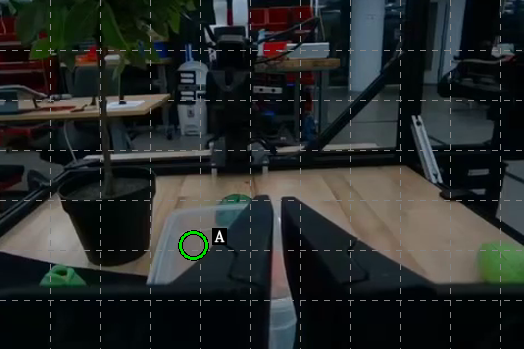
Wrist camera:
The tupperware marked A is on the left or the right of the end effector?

left

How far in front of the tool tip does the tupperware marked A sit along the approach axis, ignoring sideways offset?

25.6 cm

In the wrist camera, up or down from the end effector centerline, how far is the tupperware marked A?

down 18.5 cm

